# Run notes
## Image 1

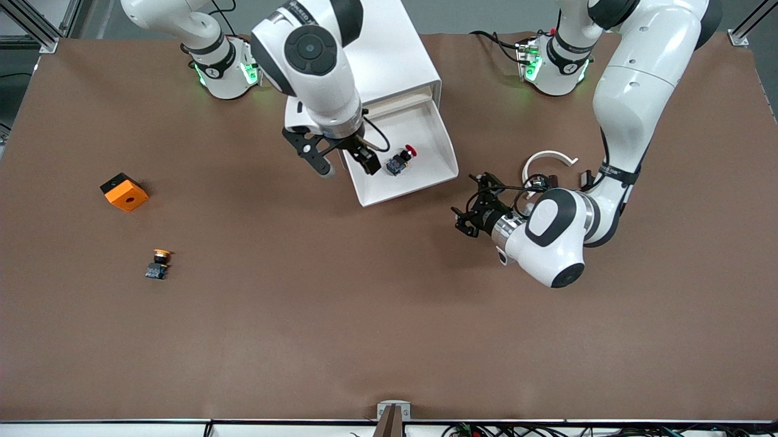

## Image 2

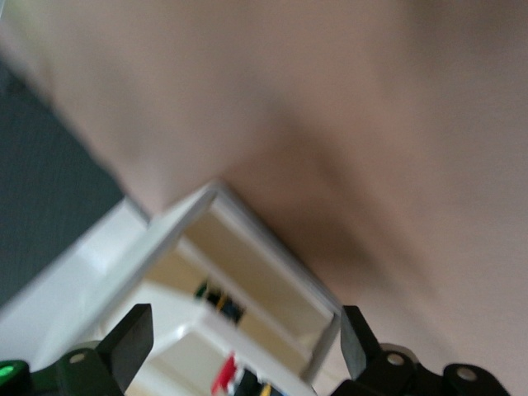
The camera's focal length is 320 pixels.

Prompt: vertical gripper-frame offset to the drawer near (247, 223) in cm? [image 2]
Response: About 1.1 cm up.

